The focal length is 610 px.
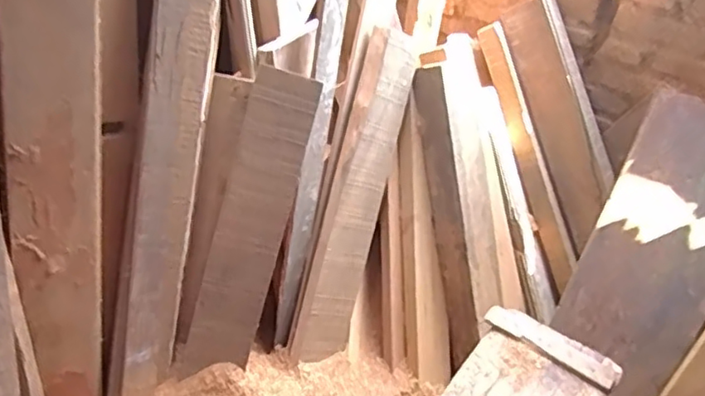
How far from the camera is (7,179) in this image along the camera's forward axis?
0.830 metres

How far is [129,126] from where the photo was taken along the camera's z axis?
0.995 metres

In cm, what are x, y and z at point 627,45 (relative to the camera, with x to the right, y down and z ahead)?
(60.7, -33.8, 134.3)

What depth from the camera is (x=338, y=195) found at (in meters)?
1.199

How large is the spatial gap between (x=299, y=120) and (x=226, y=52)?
17.0 cm

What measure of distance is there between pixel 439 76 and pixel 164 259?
2.050 feet

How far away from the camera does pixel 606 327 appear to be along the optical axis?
1345 millimetres

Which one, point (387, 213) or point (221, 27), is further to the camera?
point (387, 213)

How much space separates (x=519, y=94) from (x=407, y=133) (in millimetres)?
329

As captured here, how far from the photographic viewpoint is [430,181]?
1.306m

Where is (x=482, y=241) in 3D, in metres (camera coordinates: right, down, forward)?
(0.282, 0.095, 1.321)

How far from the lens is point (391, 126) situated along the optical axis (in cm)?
123.8

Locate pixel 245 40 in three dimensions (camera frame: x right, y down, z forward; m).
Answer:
(-0.183, -0.270, 1.039)

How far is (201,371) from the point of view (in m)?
1.112

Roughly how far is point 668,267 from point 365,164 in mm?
676

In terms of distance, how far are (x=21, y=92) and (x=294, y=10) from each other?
2.455ft

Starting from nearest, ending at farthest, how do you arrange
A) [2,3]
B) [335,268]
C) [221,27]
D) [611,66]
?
[2,3], [221,27], [335,268], [611,66]

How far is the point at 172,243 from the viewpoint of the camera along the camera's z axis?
1.030 metres

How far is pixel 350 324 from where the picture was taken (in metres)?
1.257

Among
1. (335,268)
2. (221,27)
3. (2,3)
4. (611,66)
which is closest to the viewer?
(2,3)

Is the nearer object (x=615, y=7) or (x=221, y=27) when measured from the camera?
(x=221, y=27)

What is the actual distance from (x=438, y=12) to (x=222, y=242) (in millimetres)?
701

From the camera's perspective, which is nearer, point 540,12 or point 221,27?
point 221,27
